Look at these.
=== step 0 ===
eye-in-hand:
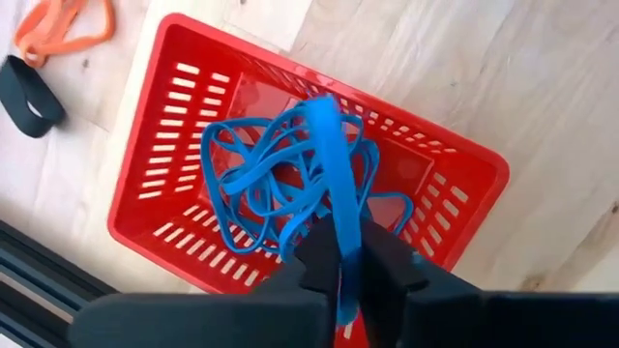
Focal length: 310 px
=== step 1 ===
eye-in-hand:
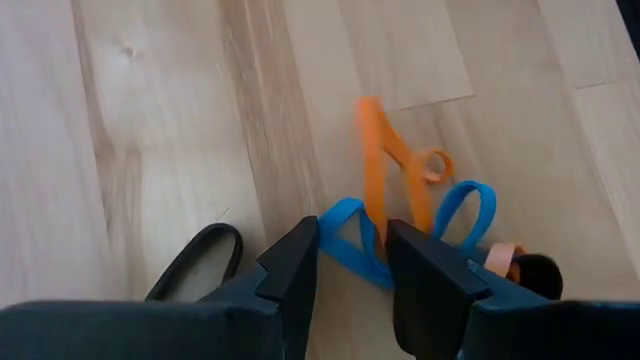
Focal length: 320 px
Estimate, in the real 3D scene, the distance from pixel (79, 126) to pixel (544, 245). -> 6.8 in
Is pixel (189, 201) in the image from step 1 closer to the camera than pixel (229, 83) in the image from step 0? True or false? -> True
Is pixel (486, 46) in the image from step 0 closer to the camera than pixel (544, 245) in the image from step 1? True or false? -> False
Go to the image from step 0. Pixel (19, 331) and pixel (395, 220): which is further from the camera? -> Pixel (19, 331)
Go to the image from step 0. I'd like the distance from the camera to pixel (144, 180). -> 6.3 in
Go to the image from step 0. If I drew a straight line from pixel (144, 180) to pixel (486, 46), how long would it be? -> 7.4 in
